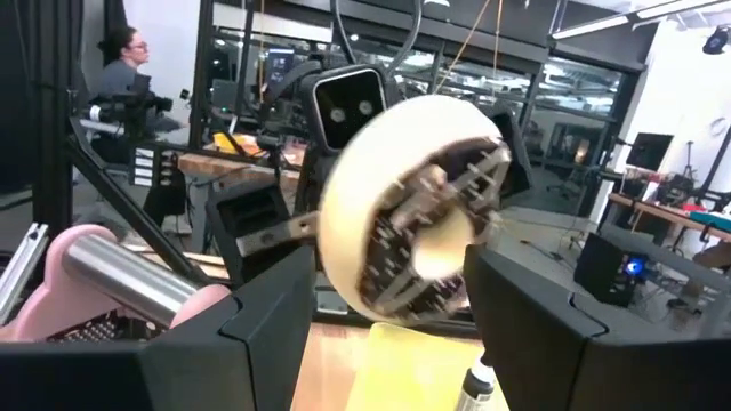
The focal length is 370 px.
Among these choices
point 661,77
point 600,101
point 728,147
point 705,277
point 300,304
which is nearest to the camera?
point 300,304

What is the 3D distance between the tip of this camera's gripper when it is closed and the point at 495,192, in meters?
0.04

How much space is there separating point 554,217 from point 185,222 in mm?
4820

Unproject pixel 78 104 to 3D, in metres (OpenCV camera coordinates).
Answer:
(-0.387, -0.133, 0.501)

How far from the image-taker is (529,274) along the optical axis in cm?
8.3

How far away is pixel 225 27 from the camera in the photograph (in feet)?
10.34

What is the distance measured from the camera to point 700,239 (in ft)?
9.54

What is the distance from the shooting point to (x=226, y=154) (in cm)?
167.3

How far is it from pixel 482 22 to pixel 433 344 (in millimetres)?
4622

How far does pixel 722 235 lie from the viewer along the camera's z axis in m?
2.53

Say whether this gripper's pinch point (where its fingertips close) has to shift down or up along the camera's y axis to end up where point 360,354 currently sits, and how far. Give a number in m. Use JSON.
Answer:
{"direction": "down", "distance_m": 0.208}

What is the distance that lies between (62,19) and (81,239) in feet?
1.40

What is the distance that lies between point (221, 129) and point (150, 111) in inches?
17.18

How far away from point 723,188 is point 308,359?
4.36 m

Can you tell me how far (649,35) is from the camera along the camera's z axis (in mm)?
4455

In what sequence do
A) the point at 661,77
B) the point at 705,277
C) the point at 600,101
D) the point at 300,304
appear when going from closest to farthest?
the point at 300,304
the point at 705,277
the point at 661,77
the point at 600,101

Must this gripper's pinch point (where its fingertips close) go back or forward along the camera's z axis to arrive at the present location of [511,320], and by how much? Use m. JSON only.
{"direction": "back", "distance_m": 0.029}

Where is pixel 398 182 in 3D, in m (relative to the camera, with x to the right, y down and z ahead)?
(0.010, -0.006, 0.109)

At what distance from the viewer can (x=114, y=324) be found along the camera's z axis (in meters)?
0.24

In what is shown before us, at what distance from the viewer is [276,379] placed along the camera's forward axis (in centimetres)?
7.2

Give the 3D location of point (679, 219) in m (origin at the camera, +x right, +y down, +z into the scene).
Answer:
(2.413, 0.136, 2.810)

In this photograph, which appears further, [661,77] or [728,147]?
[661,77]

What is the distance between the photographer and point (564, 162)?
190.90 inches

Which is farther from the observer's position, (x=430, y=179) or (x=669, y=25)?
(x=669, y=25)

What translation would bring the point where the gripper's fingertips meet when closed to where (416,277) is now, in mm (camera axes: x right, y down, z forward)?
(8, 7, 18)

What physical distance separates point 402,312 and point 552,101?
5.35 m

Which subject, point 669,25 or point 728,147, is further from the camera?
point 669,25
